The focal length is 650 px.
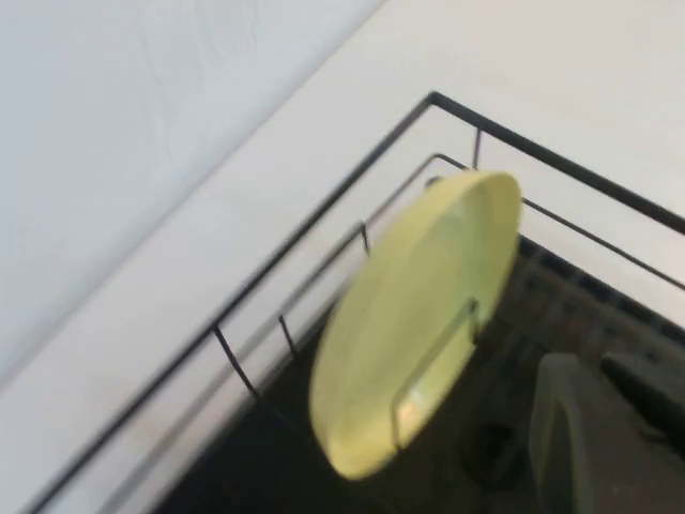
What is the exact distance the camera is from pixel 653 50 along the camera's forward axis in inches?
22.54

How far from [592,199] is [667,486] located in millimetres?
479

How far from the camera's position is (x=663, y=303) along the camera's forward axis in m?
0.457

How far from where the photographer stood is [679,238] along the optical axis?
478mm

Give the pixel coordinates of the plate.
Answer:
(413, 321)

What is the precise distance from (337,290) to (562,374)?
1.300ft

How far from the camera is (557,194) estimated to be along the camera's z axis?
521 mm

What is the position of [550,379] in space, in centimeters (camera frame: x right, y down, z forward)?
(3.4, 1.8, 10.3)

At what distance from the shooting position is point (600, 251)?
1.601 ft

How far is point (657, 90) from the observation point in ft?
1.801

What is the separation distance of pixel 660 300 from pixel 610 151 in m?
0.134

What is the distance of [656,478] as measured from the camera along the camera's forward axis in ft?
0.234

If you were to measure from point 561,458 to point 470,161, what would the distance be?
0.492m

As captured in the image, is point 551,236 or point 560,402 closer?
point 560,402

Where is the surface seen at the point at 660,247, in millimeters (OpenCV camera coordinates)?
(238, -13, 478)

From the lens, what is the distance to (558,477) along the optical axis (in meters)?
0.073
